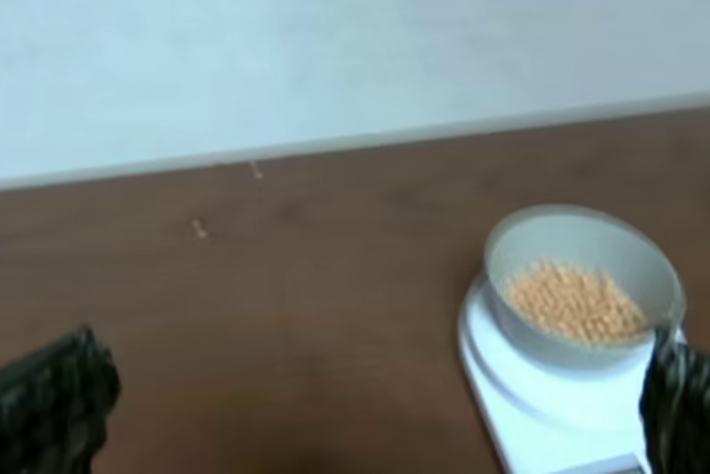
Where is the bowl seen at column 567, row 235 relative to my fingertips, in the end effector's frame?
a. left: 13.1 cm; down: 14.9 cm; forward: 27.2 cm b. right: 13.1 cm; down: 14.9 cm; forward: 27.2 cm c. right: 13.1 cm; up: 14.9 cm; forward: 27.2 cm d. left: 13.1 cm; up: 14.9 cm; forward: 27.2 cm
b. right: 13.1 cm; down: 14.9 cm; forward: 27.2 cm
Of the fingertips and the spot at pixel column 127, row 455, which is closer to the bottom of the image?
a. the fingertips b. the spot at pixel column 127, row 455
b. the spot at pixel column 127, row 455
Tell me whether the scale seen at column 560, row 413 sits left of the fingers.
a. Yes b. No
b. No
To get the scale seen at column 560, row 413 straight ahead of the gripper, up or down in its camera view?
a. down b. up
a. down
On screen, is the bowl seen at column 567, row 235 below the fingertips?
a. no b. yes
a. no
